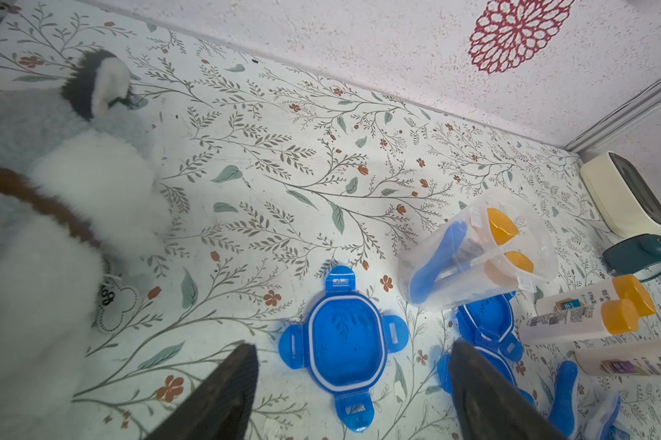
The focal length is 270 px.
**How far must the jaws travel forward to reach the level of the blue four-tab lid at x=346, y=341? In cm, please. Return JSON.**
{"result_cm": 10.9}

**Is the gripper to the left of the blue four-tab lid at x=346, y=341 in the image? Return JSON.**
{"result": false}

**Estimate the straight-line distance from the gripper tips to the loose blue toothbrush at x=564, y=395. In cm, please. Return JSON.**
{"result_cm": 37.1}

